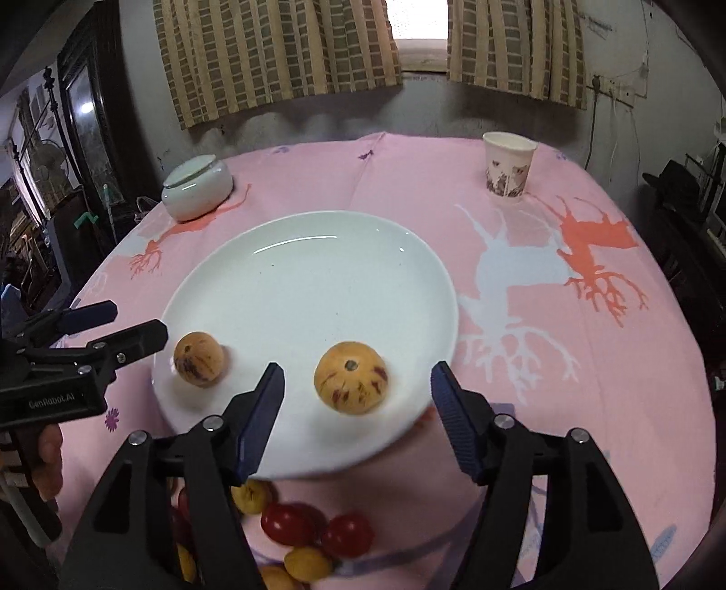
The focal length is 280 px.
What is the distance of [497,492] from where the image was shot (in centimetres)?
4.7

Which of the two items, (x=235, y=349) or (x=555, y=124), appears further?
(x=555, y=124)

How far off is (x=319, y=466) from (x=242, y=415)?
2.86 inches

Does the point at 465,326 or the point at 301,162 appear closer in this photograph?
the point at 465,326

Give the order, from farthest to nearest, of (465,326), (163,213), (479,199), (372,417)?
(163,213), (479,199), (465,326), (372,417)

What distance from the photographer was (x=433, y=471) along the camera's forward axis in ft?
0.474

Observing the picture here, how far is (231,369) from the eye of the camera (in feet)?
0.677

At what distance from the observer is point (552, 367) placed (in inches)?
6.70

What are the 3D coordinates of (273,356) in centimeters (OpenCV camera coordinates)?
(-6.8, 4.8, 21.1)

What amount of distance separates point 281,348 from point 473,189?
0.317 meters

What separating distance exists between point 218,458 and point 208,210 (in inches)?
17.95

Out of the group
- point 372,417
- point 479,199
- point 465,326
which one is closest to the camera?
point 372,417

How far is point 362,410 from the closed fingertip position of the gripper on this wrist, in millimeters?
41

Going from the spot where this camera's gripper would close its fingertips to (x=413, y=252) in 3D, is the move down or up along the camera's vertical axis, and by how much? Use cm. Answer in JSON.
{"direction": "up", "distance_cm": 7.6}

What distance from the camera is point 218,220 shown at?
1.237 feet

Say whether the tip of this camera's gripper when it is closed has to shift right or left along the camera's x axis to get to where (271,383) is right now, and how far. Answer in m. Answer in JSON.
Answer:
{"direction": "left", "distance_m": 0.035}

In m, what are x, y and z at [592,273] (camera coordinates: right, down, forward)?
(0.238, -0.024, 0.211)

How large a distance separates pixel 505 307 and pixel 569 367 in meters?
0.078

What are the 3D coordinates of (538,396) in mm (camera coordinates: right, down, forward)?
(127, 72, 160)

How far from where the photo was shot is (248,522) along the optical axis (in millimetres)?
128

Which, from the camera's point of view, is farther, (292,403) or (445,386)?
(292,403)

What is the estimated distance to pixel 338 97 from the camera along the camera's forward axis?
2.651 ft

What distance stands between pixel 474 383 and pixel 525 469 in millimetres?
135

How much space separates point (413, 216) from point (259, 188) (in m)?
0.273

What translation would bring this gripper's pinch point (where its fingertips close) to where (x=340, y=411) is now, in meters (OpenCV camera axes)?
(-0.013, 0.032, 0.028)

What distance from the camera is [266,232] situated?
0.944ft

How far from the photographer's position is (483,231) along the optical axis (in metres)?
0.284
